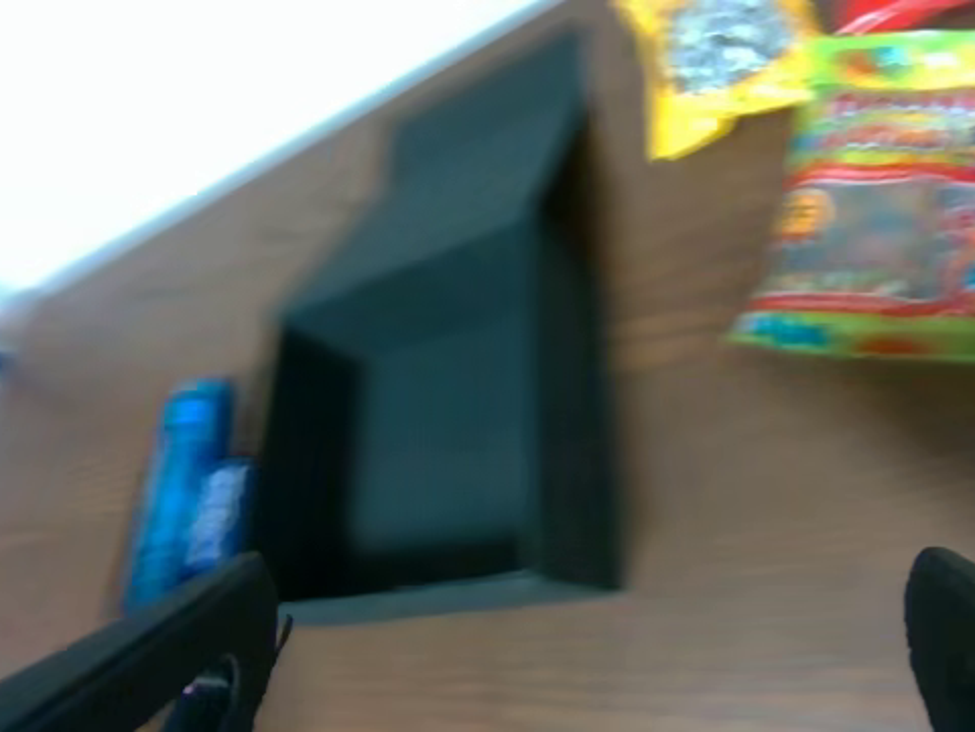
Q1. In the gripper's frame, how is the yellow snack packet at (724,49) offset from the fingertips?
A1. 3.2 in right, 3.1 in up, 14.0 in forward.

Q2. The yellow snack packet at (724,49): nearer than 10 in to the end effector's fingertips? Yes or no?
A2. No.

